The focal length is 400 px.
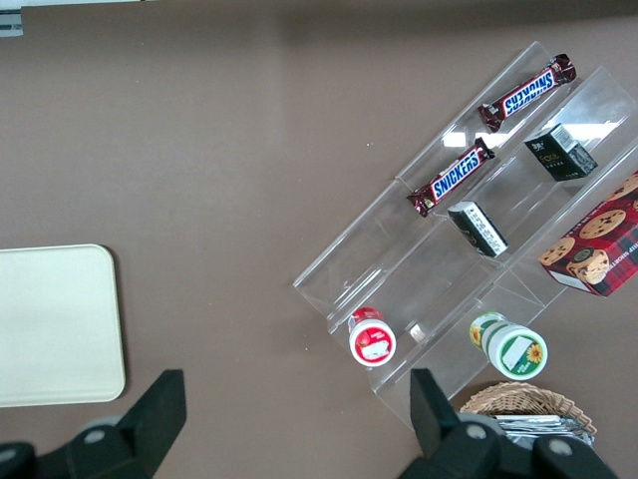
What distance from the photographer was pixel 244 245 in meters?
0.62

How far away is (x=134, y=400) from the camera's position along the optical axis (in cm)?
63.8

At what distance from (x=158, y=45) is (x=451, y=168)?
0.46 meters

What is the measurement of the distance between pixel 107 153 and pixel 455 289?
57.5cm

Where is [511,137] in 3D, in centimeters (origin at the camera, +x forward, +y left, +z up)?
(58.8, -27.6, 14.7)

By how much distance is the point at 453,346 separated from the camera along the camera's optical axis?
53.9 cm

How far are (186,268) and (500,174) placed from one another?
1.657 ft

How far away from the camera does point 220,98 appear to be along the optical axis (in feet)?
1.98

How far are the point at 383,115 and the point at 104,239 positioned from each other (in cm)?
47.3

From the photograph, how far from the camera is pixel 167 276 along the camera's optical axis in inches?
24.51

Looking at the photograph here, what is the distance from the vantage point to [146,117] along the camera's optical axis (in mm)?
604

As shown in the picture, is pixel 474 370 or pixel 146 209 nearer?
pixel 474 370

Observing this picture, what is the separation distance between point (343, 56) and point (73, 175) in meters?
0.45

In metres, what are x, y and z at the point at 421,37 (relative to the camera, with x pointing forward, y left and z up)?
(0.601, -0.145, 0.301)

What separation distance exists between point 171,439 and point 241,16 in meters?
0.61

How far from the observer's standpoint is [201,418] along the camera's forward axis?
64.0cm

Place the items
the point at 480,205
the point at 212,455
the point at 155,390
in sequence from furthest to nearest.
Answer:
the point at 212,455, the point at 480,205, the point at 155,390

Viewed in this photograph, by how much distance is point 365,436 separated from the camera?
0.65m

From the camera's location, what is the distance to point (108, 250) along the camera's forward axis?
0.61 metres

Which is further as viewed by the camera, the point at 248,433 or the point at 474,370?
the point at 248,433

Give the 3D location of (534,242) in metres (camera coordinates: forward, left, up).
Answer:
(0.469, -0.247, -0.008)

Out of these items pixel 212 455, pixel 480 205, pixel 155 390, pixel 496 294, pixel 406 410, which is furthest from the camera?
pixel 212 455

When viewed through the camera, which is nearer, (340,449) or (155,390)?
(155,390)
